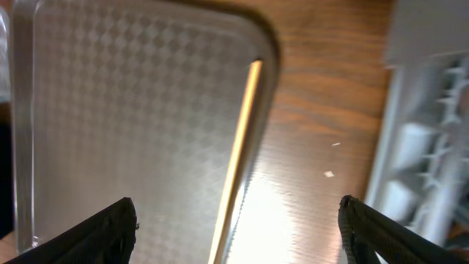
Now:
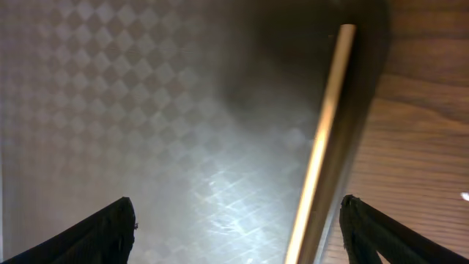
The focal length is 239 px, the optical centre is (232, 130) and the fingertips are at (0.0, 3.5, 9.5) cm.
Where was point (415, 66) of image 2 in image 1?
[298, 88]
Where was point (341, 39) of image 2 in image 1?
[252, 71]
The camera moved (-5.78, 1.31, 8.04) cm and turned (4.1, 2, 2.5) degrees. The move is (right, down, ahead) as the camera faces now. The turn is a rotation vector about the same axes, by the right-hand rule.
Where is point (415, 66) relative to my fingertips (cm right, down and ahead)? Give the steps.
In image 1: (298, 88)
Lens distortion: small
Corrected for the turn = (298, 88) rotated by (-4.1, -2, -2.5) degrees = (287, 103)
Parallax in x = 287 − 415 = -128 px
Pixels from centre = 287 − 232 = 55 px
Depth = (focal length × move right − pixels from centre × move ahead) / parallax = (239 × (-5.78) − 55 × 8.04) / (-128) = (-1381.42 − 442.2) / (-128) = -1823.62 / (-128) = 14.2 cm
Right of the camera ≈ 11.0 cm
Down from the camera ≈ -3.9 cm
From the fingertips = (right, down, depth) − fingertips = (11.0, -3.9, 14.2) − (0.0, 3.5, 9.5) = (11.0, -7.4, 4.7) cm
Between the fingers? no
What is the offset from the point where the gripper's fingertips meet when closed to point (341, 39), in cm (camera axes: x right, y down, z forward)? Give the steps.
In image 1: (252, 71)
Lens distortion: small
Corrected for the turn = (252, 71) rotated by (-4.1, -2, -2.5) degrees = (241, 88)
Parallax in x = 241 − 341 = -100 px
Pixels from centre = 241 − 232 = 9 px
Depth = (focal length × move right − pixels from centre × move ahead) / parallax = (239 × (-5.78) − 9 × 8.04) / (-100) = (-1381.42 − 72.36) / (-100) = -1453.78 / (-100) = 14.5 cm
Right of the camera = (x − centre x) × depth / focal length = (341 − 232) × 14.5 / 239 = 6.6 cm
Down from the camera = (y − centre y) × depth / focal length = (39 − 130) × 14.5 / 239 = -5.5 cm
From the fingertips = (right, down, depth) − fingertips = (6.6, -5.5, 14.5) − (0.0, 3.5, 9.5) = (6.6, -9.0, 5.0) cm
Between the fingers? no
